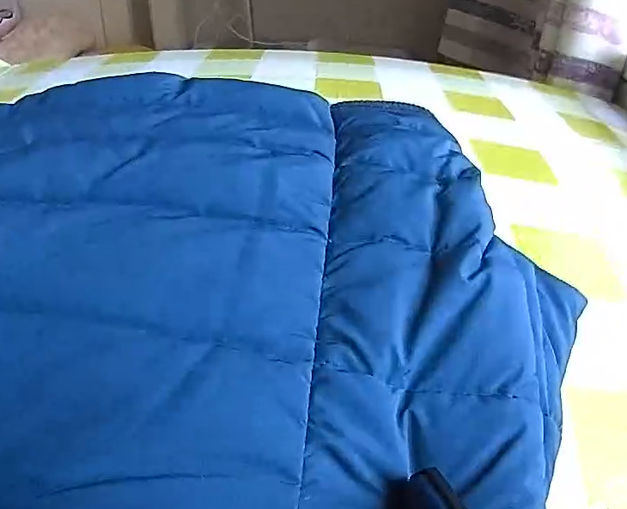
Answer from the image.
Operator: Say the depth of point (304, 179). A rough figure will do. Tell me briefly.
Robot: Point (304, 179) is at a depth of 19 centimetres.
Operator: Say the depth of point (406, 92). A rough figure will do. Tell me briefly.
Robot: Point (406, 92) is at a depth of 45 centimetres.
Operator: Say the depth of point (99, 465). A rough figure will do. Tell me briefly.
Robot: Point (99, 465) is at a depth of 10 centimetres.
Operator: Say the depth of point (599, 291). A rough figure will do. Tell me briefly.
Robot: Point (599, 291) is at a depth of 24 centimetres.
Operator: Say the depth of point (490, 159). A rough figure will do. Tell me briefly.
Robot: Point (490, 159) is at a depth of 35 centimetres.
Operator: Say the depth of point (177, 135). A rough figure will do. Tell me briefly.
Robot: Point (177, 135) is at a depth of 22 centimetres.
